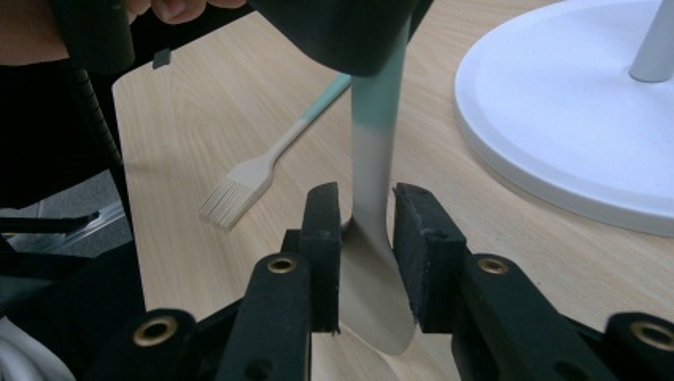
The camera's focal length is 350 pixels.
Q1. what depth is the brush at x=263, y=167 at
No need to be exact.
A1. Approx. 230 mm

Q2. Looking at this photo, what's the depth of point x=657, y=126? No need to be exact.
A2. Approx. 169 mm

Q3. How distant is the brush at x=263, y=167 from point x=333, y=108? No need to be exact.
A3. Approx. 75 mm

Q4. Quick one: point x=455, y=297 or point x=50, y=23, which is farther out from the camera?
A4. Point x=50, y=23

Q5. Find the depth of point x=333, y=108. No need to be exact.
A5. Approx. 264 mm

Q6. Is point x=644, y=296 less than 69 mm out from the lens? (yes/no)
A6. No

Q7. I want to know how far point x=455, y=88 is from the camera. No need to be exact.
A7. Approx. 226 mm

